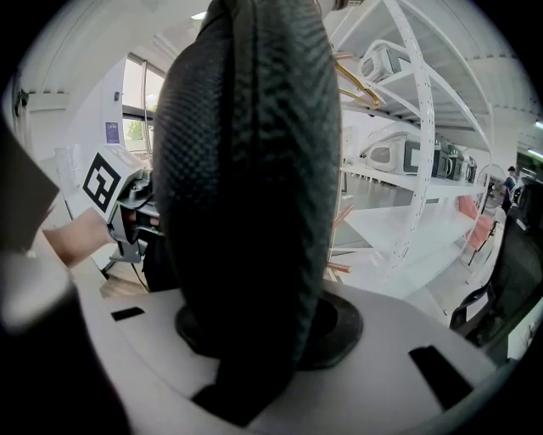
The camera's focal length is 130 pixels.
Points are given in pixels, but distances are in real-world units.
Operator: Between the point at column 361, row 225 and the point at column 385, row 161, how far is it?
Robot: 47.8 cm
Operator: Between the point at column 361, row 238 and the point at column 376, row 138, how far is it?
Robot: 57.4 cm
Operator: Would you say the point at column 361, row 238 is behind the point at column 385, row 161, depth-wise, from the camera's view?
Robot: yep
